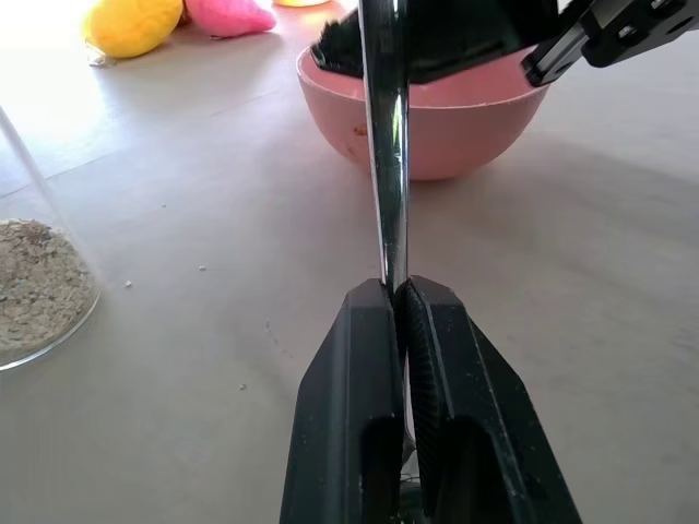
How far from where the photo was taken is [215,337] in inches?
6.32

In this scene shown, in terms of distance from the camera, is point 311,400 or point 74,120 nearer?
point 311,400

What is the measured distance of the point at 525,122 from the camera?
0.650 feet

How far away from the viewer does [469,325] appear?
7.2cm

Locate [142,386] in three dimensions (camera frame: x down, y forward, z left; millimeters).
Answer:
(42, 146, 71)

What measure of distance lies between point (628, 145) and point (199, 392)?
0.266 metres

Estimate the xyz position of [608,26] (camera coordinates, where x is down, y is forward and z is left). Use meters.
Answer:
(-0.065, 0.115, -0.070)

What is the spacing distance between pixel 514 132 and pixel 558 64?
0.068m

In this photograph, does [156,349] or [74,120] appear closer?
[156,349]

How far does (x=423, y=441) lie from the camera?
68 mm

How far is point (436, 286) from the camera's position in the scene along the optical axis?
3.34 inches

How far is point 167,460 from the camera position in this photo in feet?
0.412

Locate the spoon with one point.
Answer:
[386,164]

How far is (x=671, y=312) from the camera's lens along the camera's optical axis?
0.161 metres

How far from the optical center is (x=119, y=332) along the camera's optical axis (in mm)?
165

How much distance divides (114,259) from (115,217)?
34 millimetres

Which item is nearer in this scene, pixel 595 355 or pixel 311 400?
pixel 311 400

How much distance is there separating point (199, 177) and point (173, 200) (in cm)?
2.4
